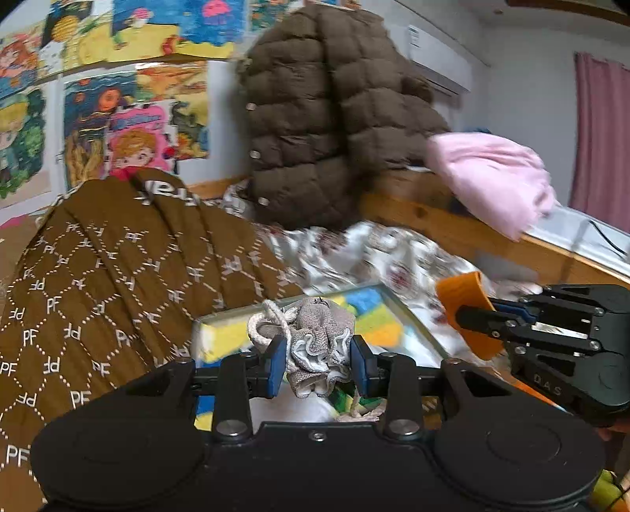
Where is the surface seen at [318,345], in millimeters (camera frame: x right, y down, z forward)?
(-1, 36, 143)

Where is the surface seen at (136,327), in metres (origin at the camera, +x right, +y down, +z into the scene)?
(-0.279, 0.081, 0.383)

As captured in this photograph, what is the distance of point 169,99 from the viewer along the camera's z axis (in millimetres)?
771

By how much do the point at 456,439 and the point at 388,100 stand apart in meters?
0.68

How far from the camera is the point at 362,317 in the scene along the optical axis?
532mm

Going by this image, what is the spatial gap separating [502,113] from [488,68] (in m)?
0.50

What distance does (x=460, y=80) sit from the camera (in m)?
1.50

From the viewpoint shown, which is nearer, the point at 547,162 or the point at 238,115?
the point at 238,115

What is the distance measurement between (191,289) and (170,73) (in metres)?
0.79

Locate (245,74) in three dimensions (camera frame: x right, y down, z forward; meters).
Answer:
(-0.219, -0.583, 0.704)

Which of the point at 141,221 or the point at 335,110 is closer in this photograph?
the point at 141,221

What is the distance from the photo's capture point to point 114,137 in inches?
27.64

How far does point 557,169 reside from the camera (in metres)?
1.99

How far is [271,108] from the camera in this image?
695 millimetres

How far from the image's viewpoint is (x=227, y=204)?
0.89m

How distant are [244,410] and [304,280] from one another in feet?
1.83

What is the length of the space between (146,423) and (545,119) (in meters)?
3.20

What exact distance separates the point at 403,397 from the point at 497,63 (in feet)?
10.87

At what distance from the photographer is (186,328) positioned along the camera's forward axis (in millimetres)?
463

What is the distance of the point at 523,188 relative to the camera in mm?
464

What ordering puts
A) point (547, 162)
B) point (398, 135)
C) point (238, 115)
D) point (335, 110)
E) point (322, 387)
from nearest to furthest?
point (322, 387) < point (398, 135) < point (335, 110) < point (238, 115) < point (547, 162)

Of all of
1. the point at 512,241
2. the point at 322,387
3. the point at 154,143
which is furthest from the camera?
the point at 154,143
